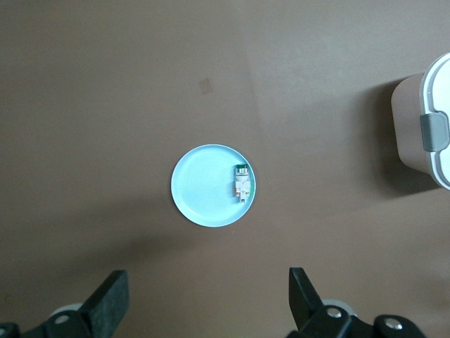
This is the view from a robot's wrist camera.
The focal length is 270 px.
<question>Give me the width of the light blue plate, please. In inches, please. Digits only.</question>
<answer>7.3</answer>
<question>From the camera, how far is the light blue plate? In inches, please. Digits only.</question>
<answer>24.2</answer>
